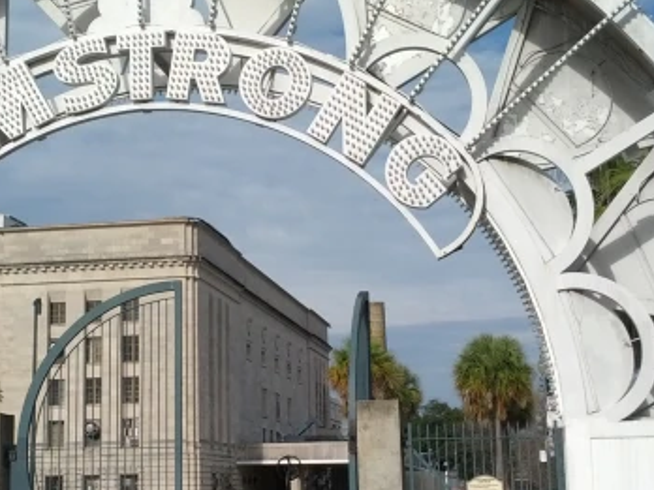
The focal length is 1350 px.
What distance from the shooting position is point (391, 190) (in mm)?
15375

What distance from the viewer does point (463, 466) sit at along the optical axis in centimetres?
1613

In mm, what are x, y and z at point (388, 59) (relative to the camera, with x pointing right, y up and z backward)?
(716, 2201, -16115)

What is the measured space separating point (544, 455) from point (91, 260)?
39111 mm

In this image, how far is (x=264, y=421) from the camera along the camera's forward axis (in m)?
64.9

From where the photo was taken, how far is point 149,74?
1589 centimetres

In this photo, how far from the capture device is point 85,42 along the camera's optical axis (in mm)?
16083

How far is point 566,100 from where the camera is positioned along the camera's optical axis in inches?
635

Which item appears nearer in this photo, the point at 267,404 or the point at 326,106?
the point at 326,106

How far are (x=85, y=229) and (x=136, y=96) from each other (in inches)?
1559

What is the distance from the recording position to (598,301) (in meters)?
15.5

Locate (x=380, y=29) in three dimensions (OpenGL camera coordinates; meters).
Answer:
(0.63, 2.59, -16.30)

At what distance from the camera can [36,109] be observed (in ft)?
52.9

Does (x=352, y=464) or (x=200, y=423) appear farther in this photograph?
(x=200, y=423)

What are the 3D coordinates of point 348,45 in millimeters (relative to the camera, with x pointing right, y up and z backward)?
(245, 2302, -15705)

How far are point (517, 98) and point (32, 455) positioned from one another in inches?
293

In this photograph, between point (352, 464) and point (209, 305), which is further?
point (209, 305)

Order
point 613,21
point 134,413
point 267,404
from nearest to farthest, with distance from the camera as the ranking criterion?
point 613,21 → point 134,413 → point 267,404

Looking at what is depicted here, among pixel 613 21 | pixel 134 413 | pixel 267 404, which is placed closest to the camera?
pixel 613 21

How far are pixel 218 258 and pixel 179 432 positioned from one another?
40801 millimetres

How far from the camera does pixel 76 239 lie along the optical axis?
55.2 meters

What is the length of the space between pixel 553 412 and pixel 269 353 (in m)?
49.3

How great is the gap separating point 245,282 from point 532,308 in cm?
4638
